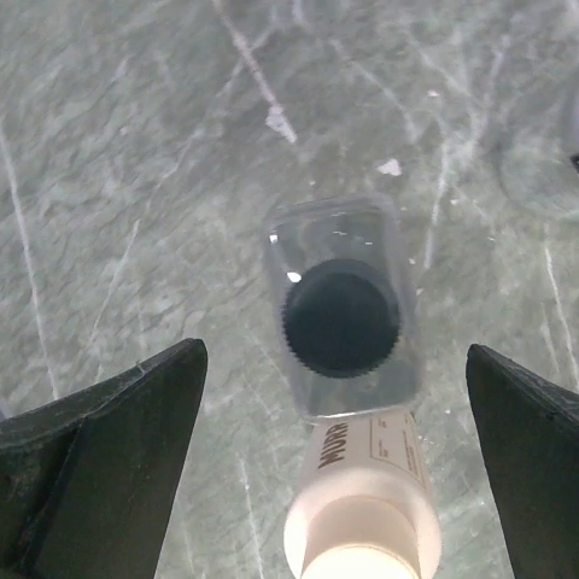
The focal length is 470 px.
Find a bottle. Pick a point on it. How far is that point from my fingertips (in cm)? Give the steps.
Where the fingertips would meet: pixel (342, 352), depth ≈ 14.9 cm
Bottle: pixel (362, 519), depth ≈ 18.4 cm
Ahead = object depth - fingertip depth = 18.4 - 14.9 = 3.5 cm
Right of the fingertips ≈ 0.8 cm
Down from the fingertips ≈ 7.0 cm
Straight-line distance = √(ahead² + right² + down²) = √(3.5² + 0.8² + 7.0²) = 7.9 cm
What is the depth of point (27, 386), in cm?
33.8
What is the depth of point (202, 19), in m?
0.304
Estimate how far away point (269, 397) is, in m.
0.327
